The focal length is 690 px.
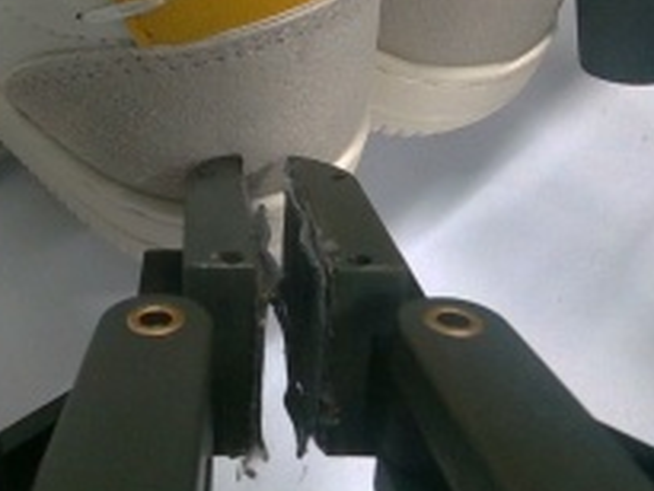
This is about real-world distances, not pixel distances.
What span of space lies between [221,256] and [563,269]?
0.126 m

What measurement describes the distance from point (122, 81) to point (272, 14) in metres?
0.025

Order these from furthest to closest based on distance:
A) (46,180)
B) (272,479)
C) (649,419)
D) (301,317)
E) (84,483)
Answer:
1. (649,419)
2. (272,479)
3. (46,180)
4. (301,317)
5. (84,483)

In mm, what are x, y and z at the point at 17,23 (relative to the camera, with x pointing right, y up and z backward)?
(-47, 34, -99)

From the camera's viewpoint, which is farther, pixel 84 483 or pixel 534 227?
pixel 534 227

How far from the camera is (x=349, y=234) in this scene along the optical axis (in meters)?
0.086

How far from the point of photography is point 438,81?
0.477 feet

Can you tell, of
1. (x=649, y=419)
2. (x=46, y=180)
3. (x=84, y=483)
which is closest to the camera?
(x=84, y=483)

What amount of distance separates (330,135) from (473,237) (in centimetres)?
8.2

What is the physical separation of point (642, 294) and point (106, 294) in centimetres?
13.4

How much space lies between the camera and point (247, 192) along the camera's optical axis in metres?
0.095

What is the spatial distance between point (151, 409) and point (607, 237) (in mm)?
161

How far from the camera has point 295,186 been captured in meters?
0.096

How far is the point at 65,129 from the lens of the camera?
100mm

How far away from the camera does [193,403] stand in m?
0.061

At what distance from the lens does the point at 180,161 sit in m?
0.098

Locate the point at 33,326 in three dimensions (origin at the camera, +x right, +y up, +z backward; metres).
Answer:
(-0.059, -0.016, -0.132)

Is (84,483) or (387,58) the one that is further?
(387,58)

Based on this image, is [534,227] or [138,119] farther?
[534,227]

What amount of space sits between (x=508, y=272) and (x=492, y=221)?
0.014m

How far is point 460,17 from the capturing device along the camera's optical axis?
0.136 m

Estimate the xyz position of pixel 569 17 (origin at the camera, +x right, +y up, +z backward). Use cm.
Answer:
(7.4, 7.1, -22.7)

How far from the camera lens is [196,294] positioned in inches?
3.13
